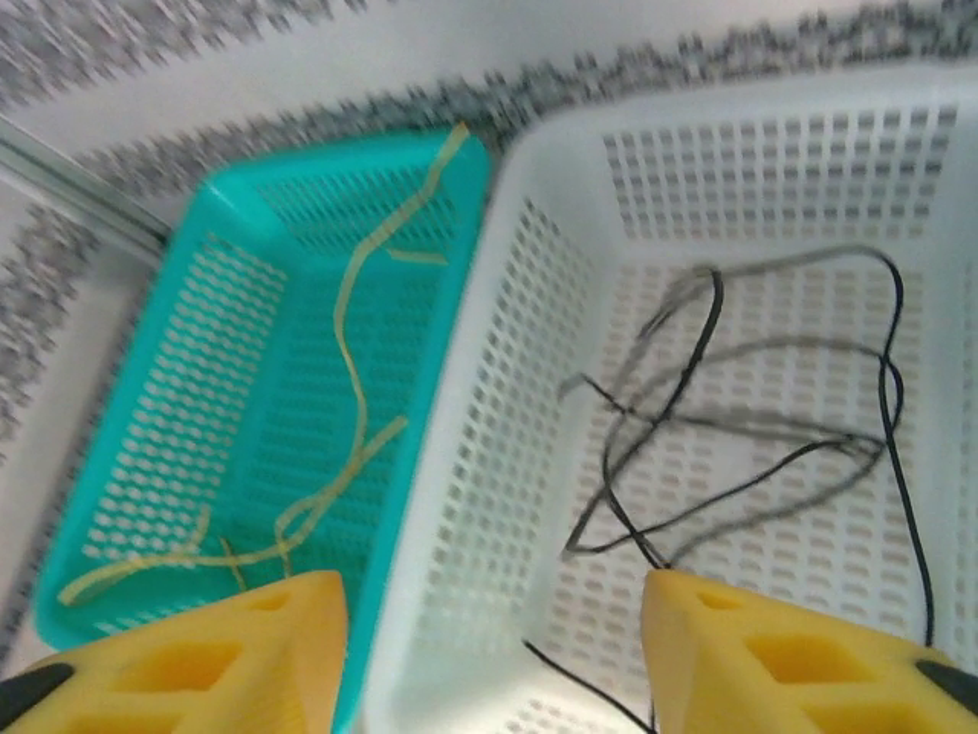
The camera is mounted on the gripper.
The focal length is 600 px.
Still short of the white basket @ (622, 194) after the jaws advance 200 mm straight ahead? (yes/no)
yes
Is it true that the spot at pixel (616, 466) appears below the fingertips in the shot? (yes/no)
no
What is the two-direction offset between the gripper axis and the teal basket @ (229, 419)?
left by 207 mm / down by 170 mm
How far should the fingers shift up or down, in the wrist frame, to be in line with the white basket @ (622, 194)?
up by 11 mm
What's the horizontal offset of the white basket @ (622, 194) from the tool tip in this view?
right by 82 mm
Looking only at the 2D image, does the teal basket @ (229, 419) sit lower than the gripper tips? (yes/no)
no
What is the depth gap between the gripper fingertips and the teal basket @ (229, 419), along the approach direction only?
around 348 mm
